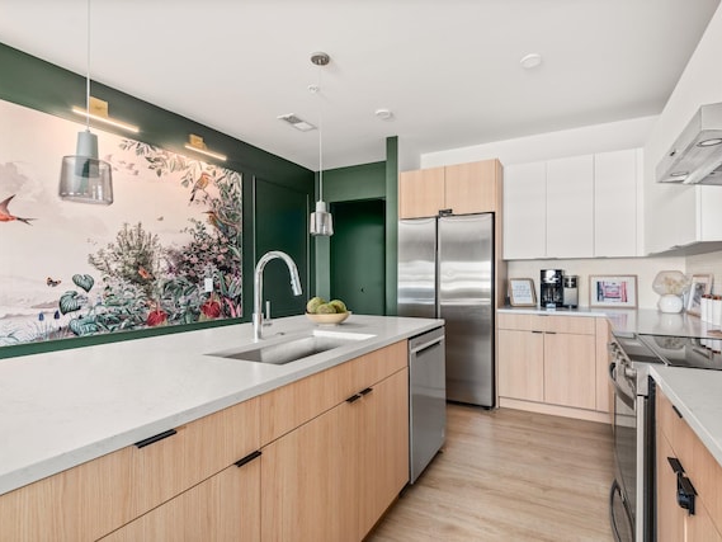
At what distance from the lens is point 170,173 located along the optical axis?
125 inches

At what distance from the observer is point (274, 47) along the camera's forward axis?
2285mm

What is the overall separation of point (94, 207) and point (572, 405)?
4.07 meters

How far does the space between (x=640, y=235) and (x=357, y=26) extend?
283cm

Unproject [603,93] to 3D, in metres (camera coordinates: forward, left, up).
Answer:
(2.71, -1.93, 1.41)

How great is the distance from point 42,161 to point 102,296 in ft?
3.13

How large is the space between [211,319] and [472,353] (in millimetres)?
2540

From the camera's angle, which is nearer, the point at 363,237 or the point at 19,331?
the point at 19,331

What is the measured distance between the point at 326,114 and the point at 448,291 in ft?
6.61

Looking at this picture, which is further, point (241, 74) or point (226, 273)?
point (226, 273)

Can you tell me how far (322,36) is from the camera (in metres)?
2.17

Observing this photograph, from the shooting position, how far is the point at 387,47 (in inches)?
88.6

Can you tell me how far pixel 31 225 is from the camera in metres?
2.34

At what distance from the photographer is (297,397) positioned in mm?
1164

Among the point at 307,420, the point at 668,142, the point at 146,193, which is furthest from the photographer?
the point at 146,193

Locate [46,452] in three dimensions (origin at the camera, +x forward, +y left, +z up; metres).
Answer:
(0.63, 0.53, -0.31)

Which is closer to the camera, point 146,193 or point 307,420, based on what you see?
point 307,420

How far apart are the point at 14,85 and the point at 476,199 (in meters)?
3.47

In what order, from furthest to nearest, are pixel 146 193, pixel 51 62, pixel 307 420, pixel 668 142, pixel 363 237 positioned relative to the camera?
pixel 363 237, pixel 146 193, pixel 51 62, pixel 668 142, pixel 307 420

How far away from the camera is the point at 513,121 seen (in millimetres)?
3251

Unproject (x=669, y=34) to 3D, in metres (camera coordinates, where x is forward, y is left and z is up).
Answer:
(2.03, -1.85, 1.42)

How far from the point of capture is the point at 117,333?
279cm

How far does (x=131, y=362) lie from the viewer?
1278 mm
